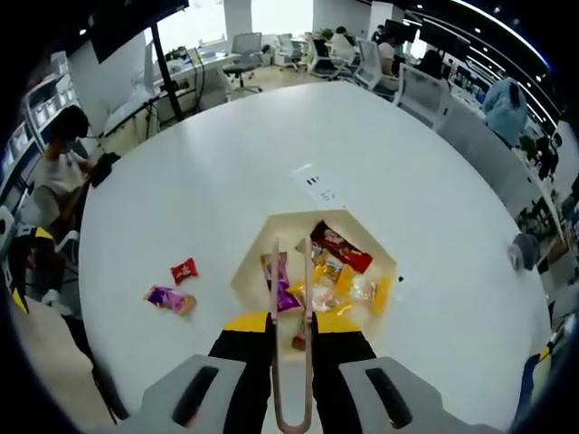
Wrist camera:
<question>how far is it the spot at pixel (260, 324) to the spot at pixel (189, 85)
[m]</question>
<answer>4.253 m</answer>
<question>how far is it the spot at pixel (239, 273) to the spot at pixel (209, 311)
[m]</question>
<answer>0.077 m</answer>
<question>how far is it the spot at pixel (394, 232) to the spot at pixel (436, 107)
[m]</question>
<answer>1.437 m</answer>
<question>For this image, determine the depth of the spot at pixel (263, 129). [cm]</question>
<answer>44.4 cm</answer>
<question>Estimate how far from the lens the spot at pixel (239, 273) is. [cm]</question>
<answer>22.7 cm</answer>
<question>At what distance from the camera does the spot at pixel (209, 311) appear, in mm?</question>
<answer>227 mm</answer>
